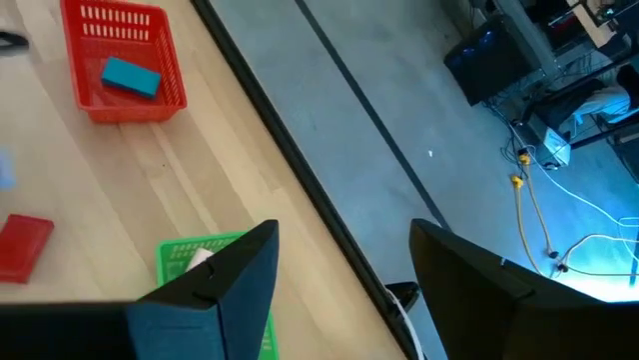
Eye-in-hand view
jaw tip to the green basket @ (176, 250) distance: 302 mm
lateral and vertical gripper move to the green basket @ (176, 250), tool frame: left: 166 mm and down: 143 mm
